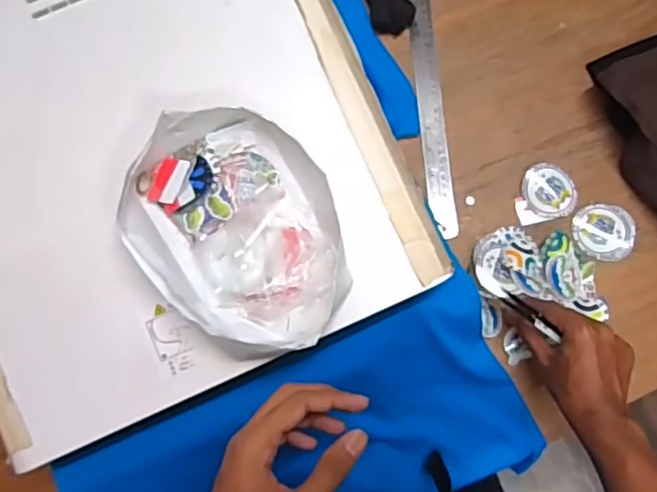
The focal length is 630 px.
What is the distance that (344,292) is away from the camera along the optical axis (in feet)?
1.72

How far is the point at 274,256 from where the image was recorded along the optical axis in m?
0.53

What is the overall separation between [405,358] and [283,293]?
17.3 cm

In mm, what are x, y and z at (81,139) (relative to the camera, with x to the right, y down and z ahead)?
(-214, -93, 573)

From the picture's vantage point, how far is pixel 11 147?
1.870 feet

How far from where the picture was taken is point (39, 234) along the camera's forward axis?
0.56m

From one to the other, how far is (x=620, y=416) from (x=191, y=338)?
0.38 m

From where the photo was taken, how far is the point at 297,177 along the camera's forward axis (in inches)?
21.28

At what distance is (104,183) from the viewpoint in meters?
0.56

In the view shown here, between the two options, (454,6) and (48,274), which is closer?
(48,274)

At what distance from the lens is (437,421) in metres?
0.67

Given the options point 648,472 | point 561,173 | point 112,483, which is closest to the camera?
point 648,472

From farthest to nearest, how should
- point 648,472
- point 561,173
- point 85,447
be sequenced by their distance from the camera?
point 561,173
point 85,447
point 648,472

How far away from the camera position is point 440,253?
21.58 inches

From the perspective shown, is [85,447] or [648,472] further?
[85,447]

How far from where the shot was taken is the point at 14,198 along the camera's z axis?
563 millimetres

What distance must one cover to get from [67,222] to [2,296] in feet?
0.26

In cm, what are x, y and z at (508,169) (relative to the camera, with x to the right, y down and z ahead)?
(20.9, -8.8, 71.2)

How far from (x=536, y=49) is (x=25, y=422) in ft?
2.15

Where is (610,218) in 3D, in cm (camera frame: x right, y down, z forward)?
(31.9, -3.1, 68.6)

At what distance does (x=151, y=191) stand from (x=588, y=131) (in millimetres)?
484

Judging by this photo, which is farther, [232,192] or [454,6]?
[454,6]

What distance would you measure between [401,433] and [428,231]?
24.5cm
